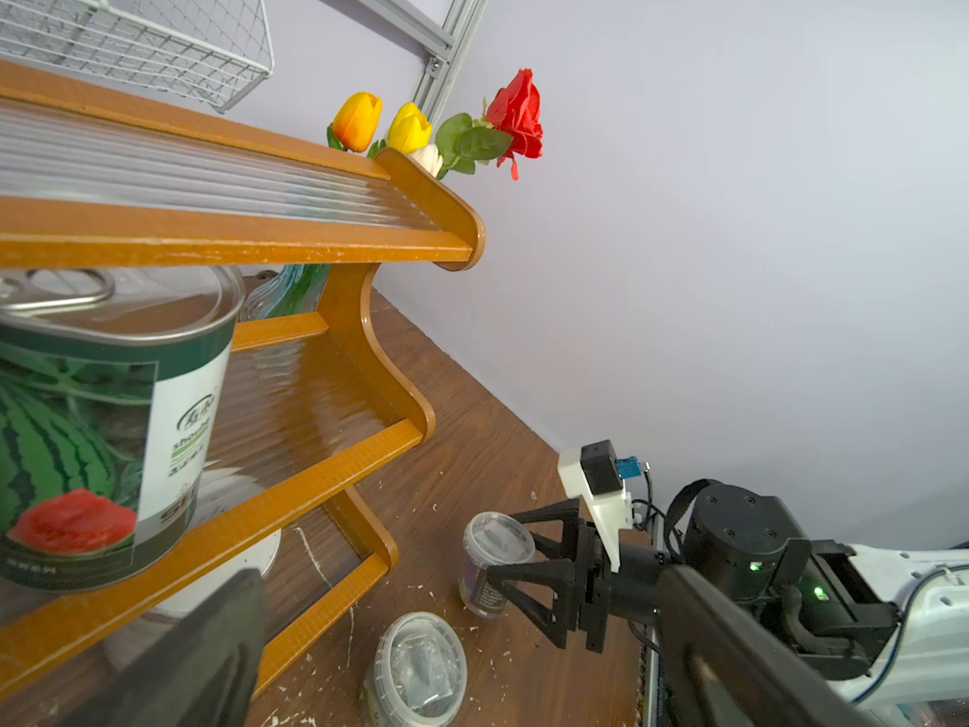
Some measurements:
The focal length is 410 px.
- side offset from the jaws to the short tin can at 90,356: Left: 9.8 cm
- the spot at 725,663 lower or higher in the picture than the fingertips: Lower
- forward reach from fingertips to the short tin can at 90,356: 3.5 cm
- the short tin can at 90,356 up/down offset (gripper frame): Up: 3.9 cm
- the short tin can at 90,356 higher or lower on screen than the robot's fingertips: Higher
